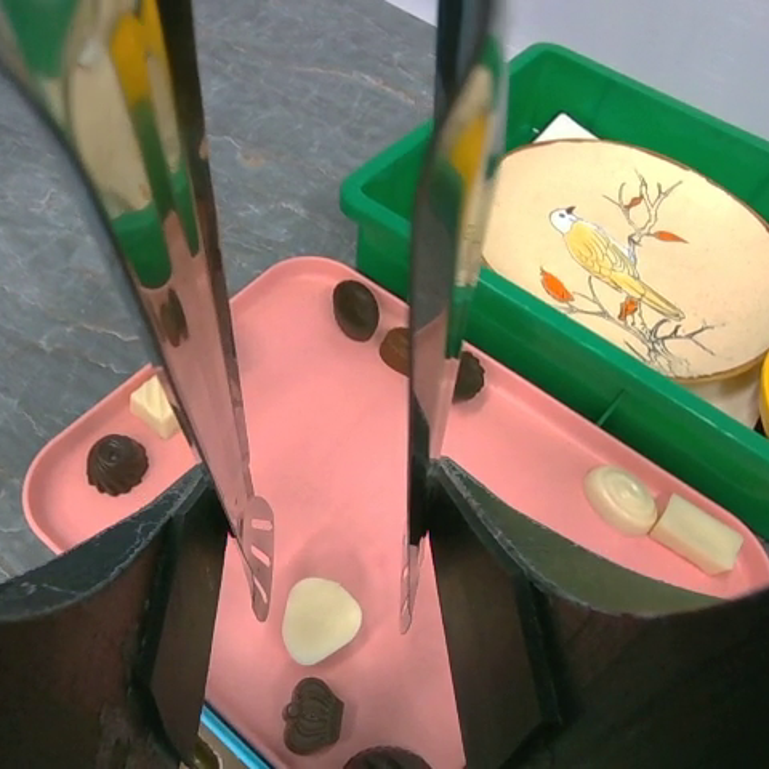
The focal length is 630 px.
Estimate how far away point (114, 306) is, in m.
0.361
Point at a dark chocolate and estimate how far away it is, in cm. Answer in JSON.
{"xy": [117, 460], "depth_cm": 28.8}
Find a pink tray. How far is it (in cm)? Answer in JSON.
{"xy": [327, 407], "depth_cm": 33.3}
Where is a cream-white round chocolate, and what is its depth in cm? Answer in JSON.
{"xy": [622, 500], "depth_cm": 30.2}
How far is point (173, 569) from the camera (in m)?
0.096
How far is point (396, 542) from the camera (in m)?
0.295
